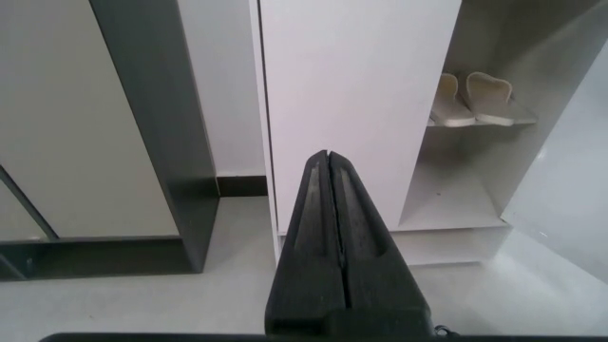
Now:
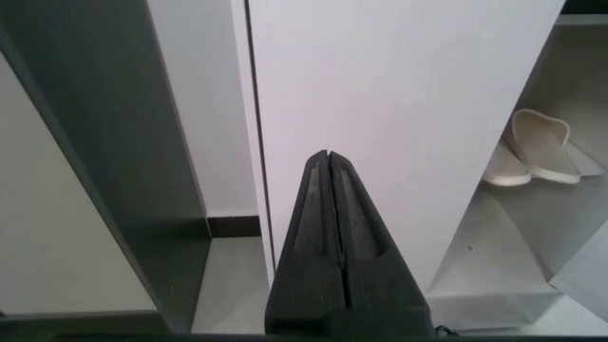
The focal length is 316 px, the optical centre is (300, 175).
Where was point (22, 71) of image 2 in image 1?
[103, 24]
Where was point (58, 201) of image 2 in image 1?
[113, 130]
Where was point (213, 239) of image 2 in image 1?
[221, 198]
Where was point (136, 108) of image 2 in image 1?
[166, 67]
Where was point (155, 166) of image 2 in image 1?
[179, 118]
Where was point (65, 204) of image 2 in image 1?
[118, 132]
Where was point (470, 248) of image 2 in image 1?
[438, 194]
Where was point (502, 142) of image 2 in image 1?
[457, 98]
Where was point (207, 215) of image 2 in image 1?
[217, 174]
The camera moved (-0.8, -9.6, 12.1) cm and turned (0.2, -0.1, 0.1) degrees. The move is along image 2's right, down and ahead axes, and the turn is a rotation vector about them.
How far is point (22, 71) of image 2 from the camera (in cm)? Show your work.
Same point in image 1: (103, 24)
Lens distortion: small
Without the rotation = (103, 24) rotated by (-0.2, 0.1, -0.1) degrees = (104, 26)
Shift in x = 104 - 22 = 82 px
Pixels from centre = 104 - 300 = -196 px
Depth = (focal length · move right - pixels from centre · move ahead) / shift = (316 · (-0.8) - (-196) · 12.1) / 82 = (-252.8 - (-2371.6)) / 82 = 2118.8 / 82 = 25.8 cm
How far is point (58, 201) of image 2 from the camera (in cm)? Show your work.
Same point in image 1: (113, 130)
Lens distortion: small
Without the rotation = (113, 130) rotated by (-0.2, 0.1, -0.1) degrees = (114, 131)
Shift in y = 131 - 201 = -70 px
Pixels from centre = 131 - 175 = -44 px
Depth = (focal length · move down - pixels from centre · move ahead) / shift = (316 · (-9.6) - (-44) · 12.1) / (-70) = (-3033.6 - (-532.4)) / (-70) = -2501.2 / (-70) = 35.7 cm
